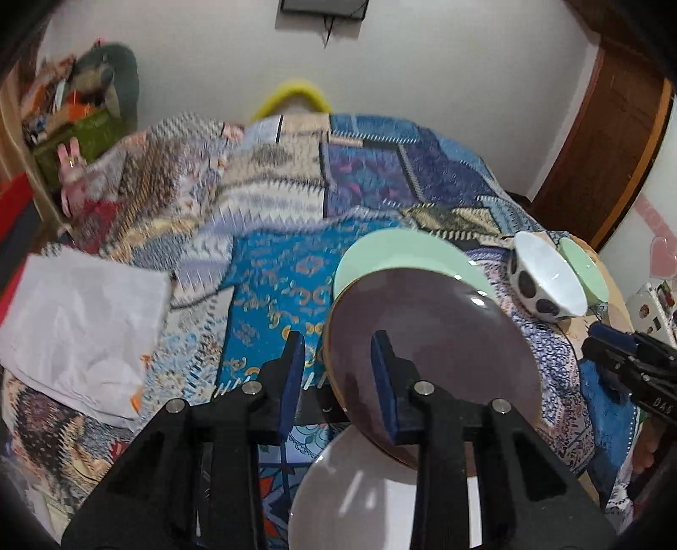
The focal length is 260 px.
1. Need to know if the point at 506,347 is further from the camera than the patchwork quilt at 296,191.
no
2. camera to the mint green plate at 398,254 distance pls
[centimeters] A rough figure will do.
Roughly 28 centimeters.
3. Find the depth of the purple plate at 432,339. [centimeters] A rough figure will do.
20 centimeters, roughly.
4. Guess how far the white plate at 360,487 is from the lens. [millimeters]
Depth: 125 millimeters.
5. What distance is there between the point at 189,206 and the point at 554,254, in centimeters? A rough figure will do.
It's about 74 centimeters.
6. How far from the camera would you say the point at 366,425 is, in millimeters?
Depth: 125 millimeters.
